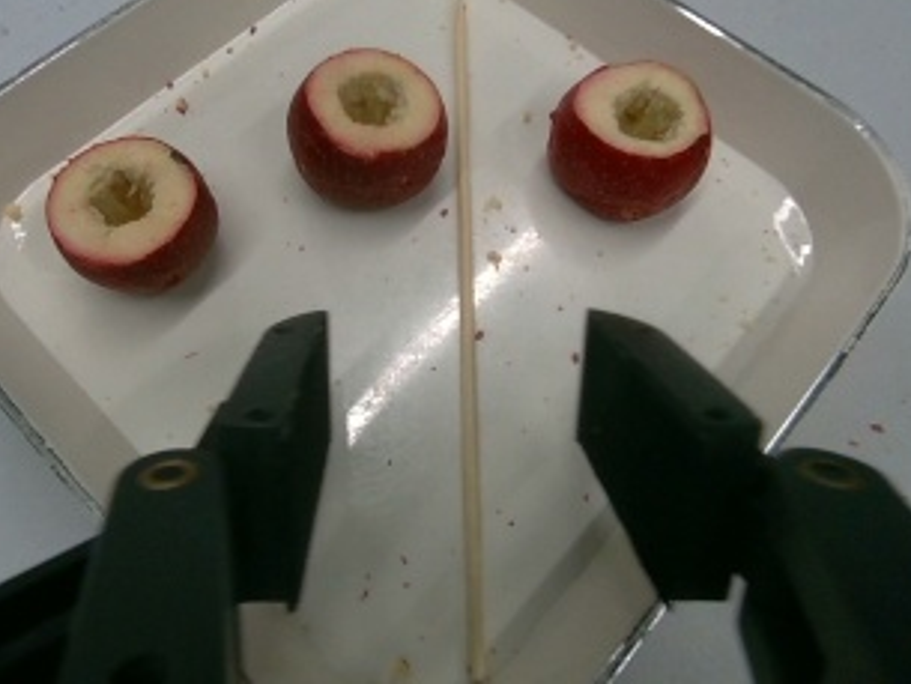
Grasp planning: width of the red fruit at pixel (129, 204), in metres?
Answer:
0.030 m
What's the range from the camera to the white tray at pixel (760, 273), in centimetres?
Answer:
13.2 cm
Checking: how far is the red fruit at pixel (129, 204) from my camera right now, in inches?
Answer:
4.8 in
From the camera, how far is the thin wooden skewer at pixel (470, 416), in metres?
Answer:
0.120 m
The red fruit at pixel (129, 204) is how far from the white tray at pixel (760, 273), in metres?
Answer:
0.126 m
